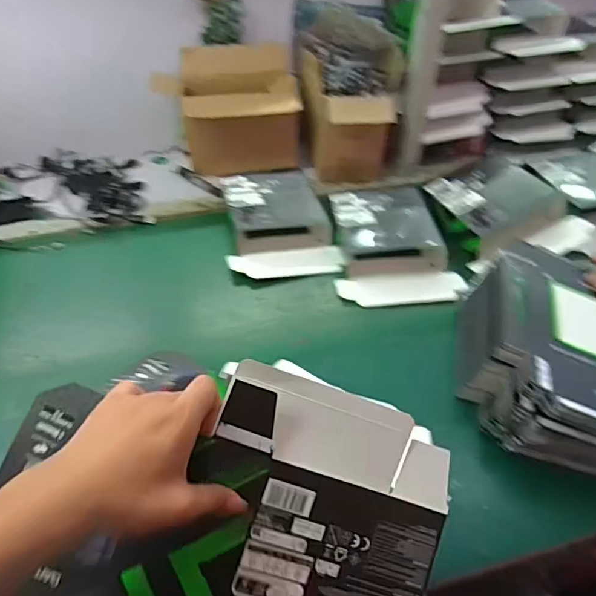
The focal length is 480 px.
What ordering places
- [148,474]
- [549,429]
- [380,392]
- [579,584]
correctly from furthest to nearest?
[579,584], [380,392], [549,429], [148,474]

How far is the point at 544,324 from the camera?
1.903 ft

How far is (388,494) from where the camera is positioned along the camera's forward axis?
0.391m

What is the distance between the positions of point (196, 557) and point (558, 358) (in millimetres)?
437

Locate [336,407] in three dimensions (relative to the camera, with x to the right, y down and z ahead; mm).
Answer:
(31, 89, 386)

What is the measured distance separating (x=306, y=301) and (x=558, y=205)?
479 millimetres

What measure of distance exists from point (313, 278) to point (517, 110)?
655 millimetres

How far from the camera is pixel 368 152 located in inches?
38.70

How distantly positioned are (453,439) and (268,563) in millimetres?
332

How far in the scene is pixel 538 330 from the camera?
0.574m

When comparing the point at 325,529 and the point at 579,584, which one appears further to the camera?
the point at 579,584

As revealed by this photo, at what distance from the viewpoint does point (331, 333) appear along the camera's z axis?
72.4 cm

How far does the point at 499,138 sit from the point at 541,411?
0.803 metres

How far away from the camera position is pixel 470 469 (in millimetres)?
607

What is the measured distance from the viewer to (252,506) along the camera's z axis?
0.367 m

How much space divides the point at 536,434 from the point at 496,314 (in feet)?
0.507

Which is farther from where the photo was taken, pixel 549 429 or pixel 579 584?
pixel 579 584

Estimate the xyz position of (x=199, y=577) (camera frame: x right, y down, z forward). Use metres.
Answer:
(-0.076, 0.215, 0.358)

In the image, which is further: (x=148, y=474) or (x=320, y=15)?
(x=320, y=15)

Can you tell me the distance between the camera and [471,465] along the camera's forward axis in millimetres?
607

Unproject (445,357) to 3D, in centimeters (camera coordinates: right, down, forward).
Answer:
(19.8, 8.2, 65.2)

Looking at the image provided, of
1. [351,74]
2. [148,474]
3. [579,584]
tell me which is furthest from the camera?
[579,584]

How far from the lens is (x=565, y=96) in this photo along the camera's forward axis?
3.662 feet
